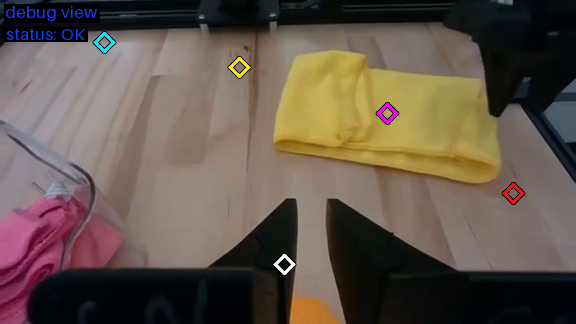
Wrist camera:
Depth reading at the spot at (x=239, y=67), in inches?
15.9 inches
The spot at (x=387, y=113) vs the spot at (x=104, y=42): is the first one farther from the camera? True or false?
false
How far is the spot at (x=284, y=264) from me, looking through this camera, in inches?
2.6 inches
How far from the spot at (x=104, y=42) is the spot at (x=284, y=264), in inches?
20.2 inches
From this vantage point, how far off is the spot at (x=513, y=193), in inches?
11.3 inches
